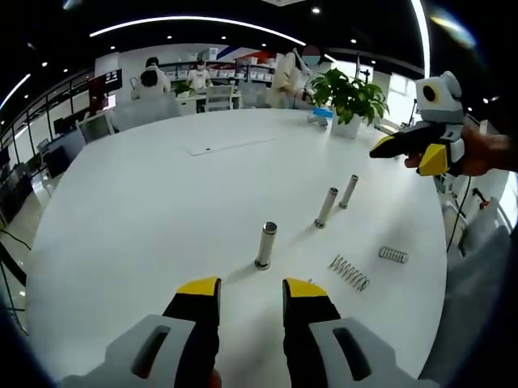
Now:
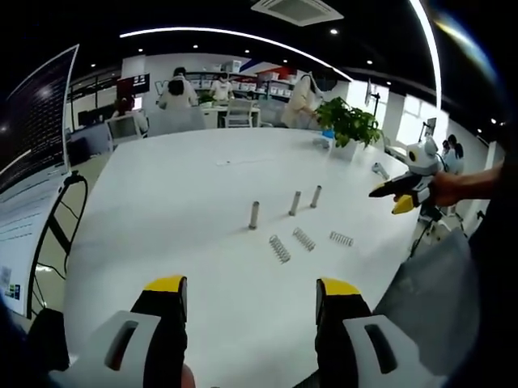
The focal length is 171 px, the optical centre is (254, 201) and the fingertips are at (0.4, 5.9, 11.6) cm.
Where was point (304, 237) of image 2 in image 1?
[349, 269]
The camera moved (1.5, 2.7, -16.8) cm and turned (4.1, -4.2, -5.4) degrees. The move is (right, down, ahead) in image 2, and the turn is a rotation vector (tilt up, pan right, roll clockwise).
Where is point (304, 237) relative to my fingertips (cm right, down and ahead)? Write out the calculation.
In image 1: (349, 269)
Lens distortion: too large to triangulate
Estimated depth ≈ 32.2 cm
Right of the camera ≈ 9.9 cm
Down from the camera ≈ 7.1 cm
Offset = (right, down, depth) - fingertips = (9.9, 7.1, 32.2) - (0.4, 5.9, 11.6) = (9.5, 1.2, 20.6) cm
Between the fingers? no
